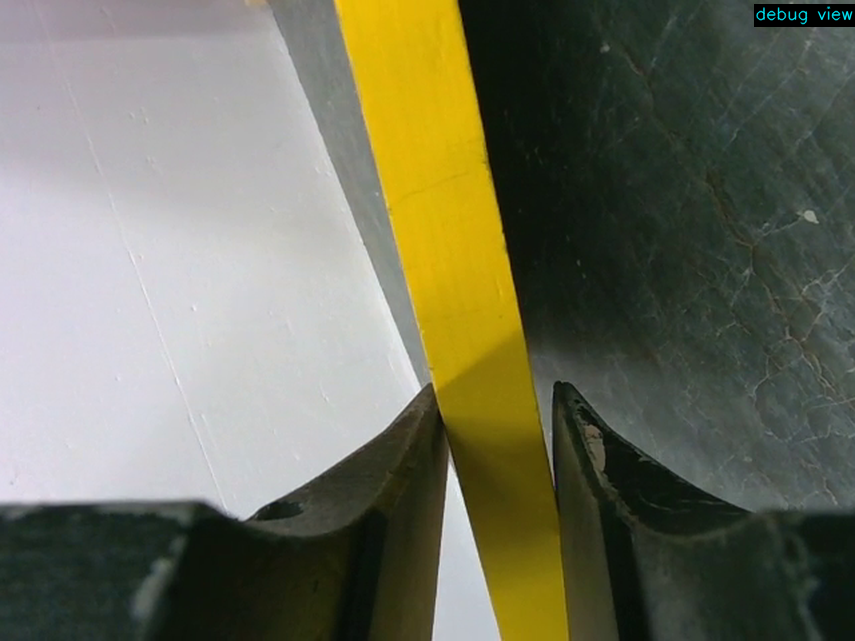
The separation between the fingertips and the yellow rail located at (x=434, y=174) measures 6cm.
